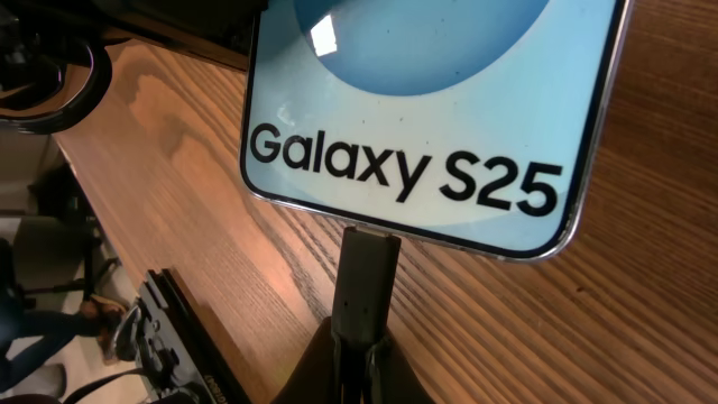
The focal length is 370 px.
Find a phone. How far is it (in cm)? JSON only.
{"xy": [424, 107], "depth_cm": 6.6}
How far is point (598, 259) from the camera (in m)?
0.159
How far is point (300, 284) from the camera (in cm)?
25.5
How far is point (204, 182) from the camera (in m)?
0.328
